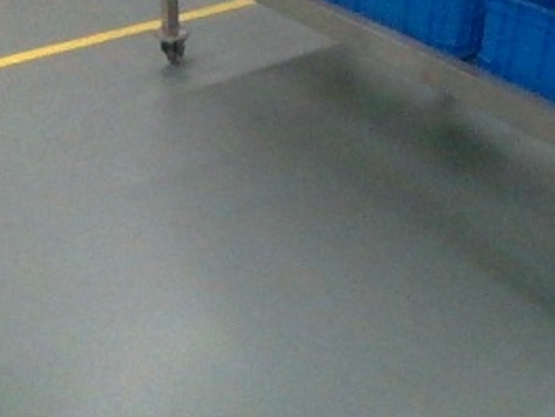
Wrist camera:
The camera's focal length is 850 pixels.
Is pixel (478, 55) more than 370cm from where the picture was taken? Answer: no
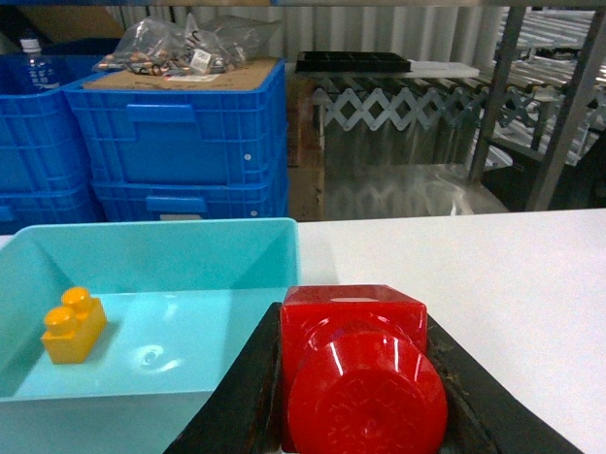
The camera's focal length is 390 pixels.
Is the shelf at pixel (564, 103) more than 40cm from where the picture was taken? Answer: yes
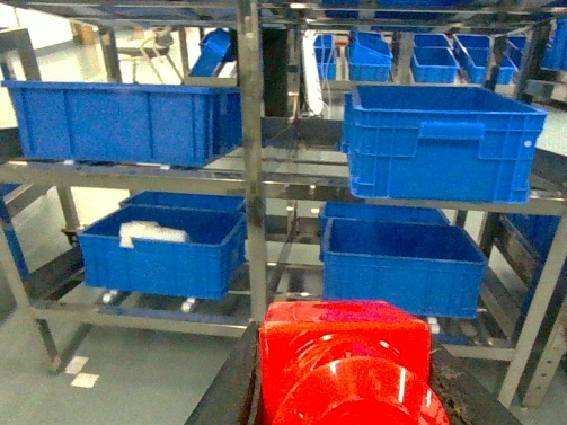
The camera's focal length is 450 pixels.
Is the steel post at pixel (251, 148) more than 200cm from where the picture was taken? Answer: no
